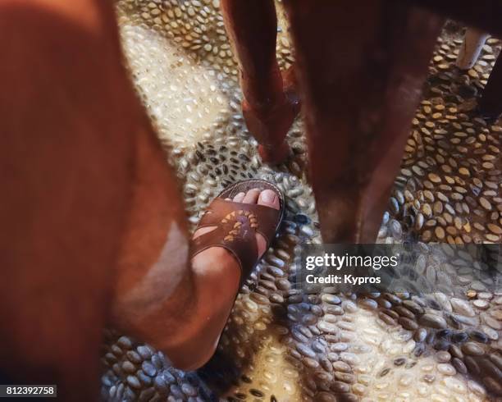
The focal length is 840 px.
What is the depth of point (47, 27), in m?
0.597
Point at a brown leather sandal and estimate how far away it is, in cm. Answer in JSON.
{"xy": [239, 224], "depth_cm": 107.7}
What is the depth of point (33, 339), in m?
0.667
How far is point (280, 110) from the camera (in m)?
1.021
